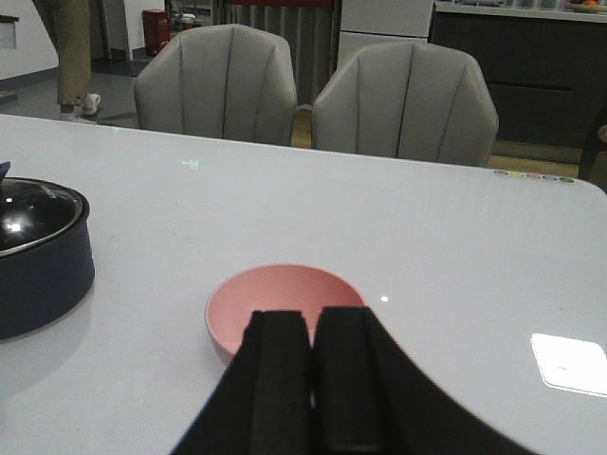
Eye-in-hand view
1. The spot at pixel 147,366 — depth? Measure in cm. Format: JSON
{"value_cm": 40.5}
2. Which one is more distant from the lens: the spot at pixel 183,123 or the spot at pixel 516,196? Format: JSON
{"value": "spot at pixel 183,123"}
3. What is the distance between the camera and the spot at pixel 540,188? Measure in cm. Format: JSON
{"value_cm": 81.7}
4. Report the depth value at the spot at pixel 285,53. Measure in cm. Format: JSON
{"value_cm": 136.8}
